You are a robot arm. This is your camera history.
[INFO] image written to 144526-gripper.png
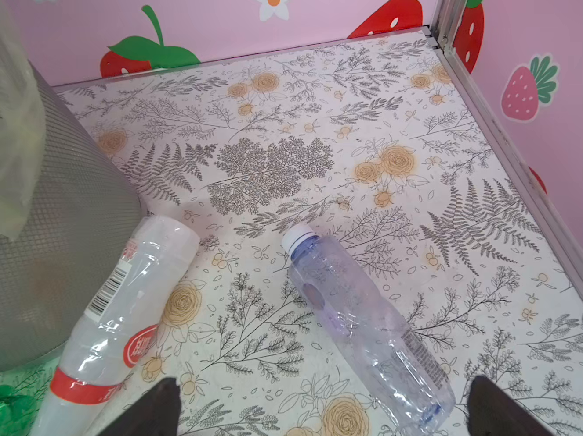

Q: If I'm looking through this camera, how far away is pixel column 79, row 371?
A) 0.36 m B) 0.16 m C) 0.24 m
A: C) 0.24 m
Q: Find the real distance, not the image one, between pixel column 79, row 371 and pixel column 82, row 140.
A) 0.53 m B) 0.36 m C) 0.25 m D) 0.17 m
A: D) 0.17 m
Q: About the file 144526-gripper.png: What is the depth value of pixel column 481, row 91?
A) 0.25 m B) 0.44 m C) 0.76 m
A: B) 0.44 m
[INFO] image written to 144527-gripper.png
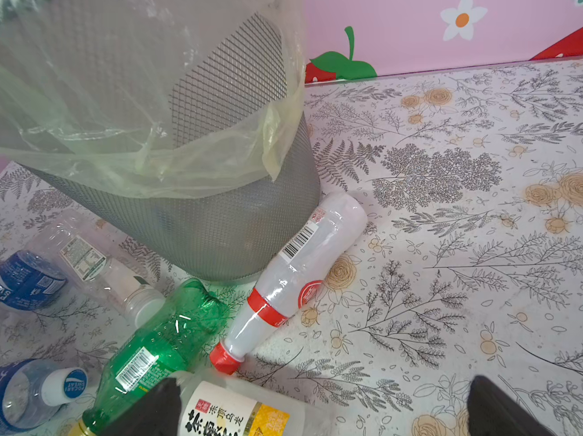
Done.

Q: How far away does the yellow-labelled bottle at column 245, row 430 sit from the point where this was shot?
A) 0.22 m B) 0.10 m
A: A) 0.22 m
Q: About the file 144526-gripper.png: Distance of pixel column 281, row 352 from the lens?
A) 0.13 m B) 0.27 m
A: B) 0.27 m
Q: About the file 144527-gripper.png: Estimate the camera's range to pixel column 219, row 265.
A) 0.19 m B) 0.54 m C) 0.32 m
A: C) 0.32 m
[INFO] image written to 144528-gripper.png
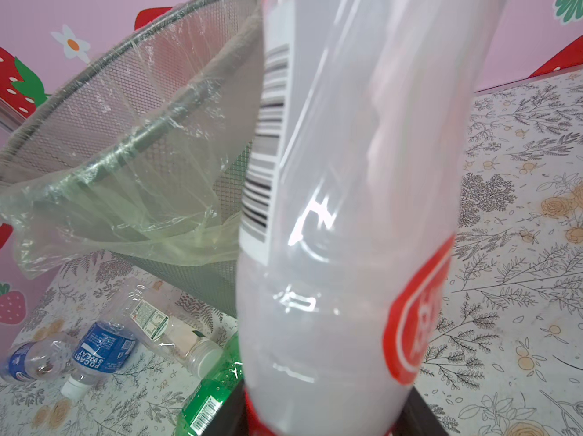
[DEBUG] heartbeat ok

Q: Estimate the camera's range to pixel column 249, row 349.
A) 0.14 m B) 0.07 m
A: B) 0.07 m
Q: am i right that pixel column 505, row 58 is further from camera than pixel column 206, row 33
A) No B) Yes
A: B) Yes
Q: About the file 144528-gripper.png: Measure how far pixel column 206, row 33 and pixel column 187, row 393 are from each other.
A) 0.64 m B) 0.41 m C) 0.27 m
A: B) 0.41 m
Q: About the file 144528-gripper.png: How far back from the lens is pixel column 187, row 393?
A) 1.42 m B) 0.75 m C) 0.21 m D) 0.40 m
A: D) 0.40 m
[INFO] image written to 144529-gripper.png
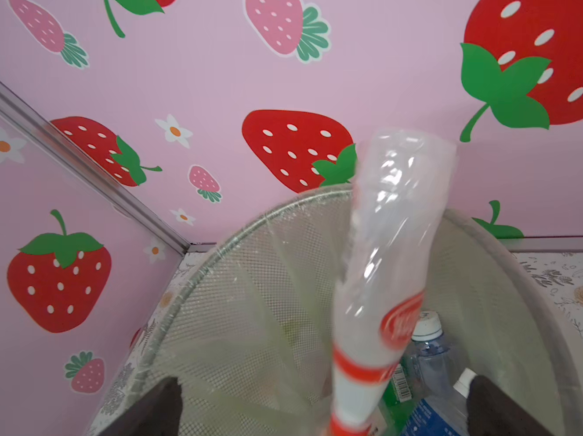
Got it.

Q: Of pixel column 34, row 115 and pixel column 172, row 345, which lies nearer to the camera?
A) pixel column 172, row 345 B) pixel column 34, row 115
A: A) pixel column 172, row 345
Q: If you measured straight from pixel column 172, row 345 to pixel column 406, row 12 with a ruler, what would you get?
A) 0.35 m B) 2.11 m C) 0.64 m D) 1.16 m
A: A) 0.35 m
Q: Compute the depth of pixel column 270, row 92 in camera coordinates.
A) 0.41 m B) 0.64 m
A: A) 0.41 m
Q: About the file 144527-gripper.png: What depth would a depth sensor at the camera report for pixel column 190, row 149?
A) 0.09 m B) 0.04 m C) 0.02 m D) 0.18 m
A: D) 0.18 m
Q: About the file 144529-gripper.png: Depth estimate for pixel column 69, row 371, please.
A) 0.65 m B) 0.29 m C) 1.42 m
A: A) 0.65 m
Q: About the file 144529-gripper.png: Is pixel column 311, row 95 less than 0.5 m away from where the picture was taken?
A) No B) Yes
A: B) Yes
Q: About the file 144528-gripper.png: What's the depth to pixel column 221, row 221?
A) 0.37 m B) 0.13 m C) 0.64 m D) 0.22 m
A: D) 0.22 m
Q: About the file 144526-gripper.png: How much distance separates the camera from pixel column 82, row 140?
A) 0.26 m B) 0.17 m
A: A) 0.26 m
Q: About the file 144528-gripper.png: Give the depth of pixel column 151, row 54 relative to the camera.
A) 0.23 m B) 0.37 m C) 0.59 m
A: B) 0.37 m
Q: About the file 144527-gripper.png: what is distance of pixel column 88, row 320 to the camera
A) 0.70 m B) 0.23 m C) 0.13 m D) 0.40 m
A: D) 0.40 m
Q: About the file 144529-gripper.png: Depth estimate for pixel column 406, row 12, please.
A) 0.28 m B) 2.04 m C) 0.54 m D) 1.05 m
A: A) 0.28 m
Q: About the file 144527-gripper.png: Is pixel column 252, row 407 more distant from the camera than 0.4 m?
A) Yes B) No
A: B) No
